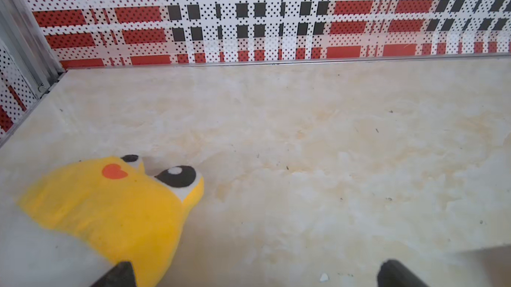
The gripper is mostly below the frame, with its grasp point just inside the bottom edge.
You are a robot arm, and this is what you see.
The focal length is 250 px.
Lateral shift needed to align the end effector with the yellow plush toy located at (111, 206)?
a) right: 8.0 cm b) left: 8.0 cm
b)
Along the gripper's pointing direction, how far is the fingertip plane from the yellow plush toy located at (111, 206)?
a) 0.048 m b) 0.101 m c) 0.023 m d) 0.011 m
a)
